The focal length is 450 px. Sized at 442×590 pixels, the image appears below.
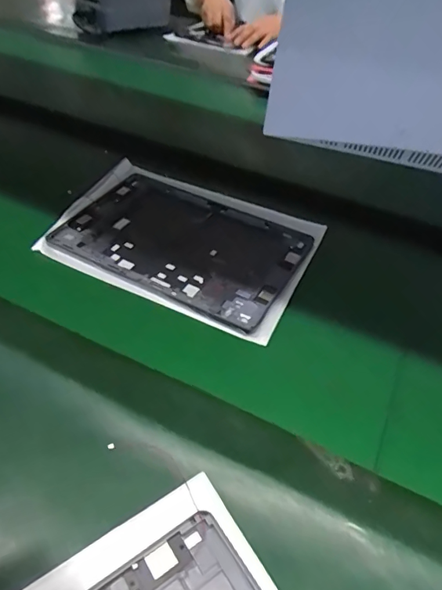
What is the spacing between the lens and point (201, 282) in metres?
0.47

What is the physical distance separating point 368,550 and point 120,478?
0.17m

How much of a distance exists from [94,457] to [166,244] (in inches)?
9.73

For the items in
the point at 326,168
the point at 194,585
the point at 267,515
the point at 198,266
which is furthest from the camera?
the point at 326,168

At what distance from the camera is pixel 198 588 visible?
10.81 inches

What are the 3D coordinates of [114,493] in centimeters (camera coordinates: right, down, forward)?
(-7.3, 13.7, 31.3)

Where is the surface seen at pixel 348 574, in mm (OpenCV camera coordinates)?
(81, 176, 286)

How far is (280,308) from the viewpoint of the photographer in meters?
0.44

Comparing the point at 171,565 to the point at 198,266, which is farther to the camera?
the point at 198,266

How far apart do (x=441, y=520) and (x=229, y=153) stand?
106.7 centimetres

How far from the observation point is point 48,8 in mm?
1269

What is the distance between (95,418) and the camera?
1.123 ft

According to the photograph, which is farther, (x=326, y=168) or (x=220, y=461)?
(x=326, y=168)

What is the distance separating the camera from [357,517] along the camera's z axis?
1.010 feet

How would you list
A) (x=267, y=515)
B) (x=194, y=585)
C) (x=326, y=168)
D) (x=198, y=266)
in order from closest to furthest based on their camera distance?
(x=194, y=585)
(x=267, y=515)
(x=198, y=266)
(x=326, y=168)

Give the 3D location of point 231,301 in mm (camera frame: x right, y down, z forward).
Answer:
(10, 7, 447)

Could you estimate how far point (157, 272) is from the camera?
1.534ft

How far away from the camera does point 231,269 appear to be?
48.4cm

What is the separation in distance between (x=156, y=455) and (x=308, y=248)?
0.29 m

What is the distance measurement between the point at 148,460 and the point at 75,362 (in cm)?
11.2

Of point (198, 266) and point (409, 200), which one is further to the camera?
point (409, 200)

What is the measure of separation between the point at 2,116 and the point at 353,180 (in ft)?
2.01

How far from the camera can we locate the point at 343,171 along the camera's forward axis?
2.769 feet
